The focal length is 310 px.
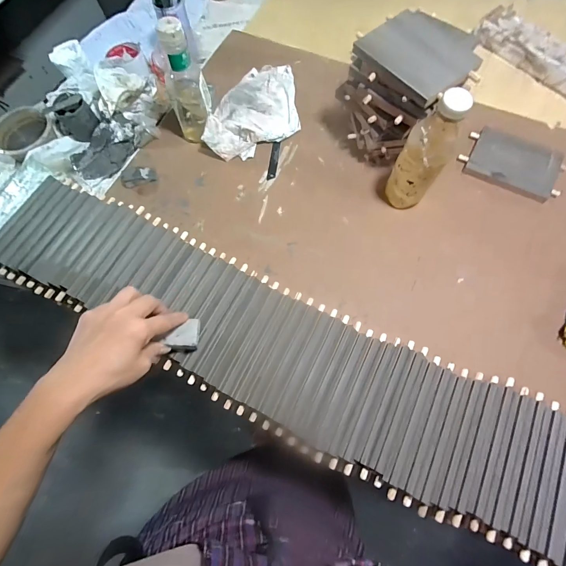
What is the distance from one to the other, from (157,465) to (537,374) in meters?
1.39

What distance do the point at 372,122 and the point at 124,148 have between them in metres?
0.51

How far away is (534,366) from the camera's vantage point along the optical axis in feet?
1.61

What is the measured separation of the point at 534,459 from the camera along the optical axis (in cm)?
36.7

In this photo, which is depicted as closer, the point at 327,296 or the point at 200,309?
the point at 200,309

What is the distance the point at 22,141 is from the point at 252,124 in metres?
0.54

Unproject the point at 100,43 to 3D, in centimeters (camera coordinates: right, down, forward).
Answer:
(-46.9, -61.3, 82.2)

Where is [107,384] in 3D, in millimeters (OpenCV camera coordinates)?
(-176, 102, 310)

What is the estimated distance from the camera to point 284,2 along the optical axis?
0.84 meters

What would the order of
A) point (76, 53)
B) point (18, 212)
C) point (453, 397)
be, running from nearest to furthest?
point (453, 397) → point (18, 212) → point (76, 53)

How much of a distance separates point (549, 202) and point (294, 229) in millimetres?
479

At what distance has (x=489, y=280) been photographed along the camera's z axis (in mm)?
545

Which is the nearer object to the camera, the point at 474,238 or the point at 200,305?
the point at 200,305

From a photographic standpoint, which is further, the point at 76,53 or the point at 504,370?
the point at 76,53

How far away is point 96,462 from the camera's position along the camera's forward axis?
1257mm

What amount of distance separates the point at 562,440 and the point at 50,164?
3.211 feet

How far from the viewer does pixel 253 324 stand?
43.2 cm

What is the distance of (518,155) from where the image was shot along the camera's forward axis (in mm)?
612

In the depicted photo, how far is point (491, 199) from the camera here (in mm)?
612

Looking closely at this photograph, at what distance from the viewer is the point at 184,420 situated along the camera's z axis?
4.369 feet

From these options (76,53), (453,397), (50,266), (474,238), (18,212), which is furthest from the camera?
(76,53)

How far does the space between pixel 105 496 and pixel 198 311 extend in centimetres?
130.7

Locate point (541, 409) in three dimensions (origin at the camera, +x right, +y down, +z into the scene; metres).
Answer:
(0.316, 0.155, 0.382)
